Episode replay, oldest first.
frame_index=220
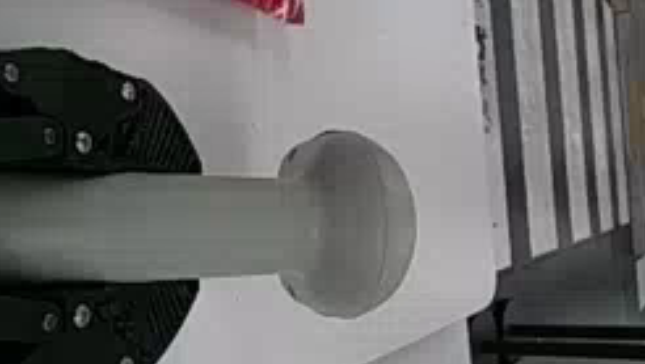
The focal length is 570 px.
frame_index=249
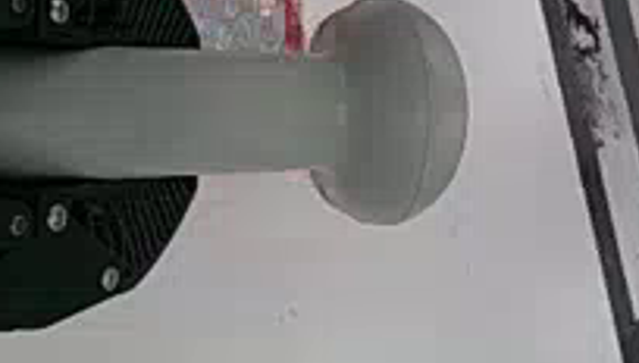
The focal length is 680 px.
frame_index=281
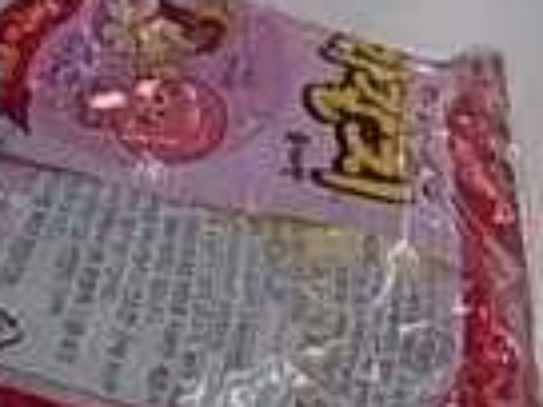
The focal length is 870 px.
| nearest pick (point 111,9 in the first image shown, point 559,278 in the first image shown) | point 111,9 in the first image shown |
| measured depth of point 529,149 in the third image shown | 0.34 m |
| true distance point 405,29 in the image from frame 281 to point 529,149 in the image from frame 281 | 0.08 m |
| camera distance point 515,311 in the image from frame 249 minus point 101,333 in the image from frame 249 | 0.20 m |
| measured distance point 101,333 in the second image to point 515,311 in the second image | 0.32 m |
